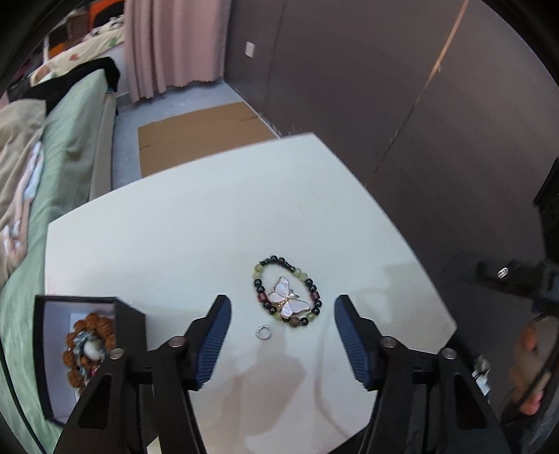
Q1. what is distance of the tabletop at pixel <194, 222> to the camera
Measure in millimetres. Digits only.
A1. 220

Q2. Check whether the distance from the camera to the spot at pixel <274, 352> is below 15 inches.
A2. Yes.

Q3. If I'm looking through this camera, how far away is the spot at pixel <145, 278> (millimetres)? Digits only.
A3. 178

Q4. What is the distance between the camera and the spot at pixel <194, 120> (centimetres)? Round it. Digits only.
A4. 106

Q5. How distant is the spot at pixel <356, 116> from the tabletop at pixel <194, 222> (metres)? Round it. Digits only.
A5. 0.63

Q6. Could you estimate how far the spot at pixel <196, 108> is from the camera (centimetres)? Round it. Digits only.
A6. 114

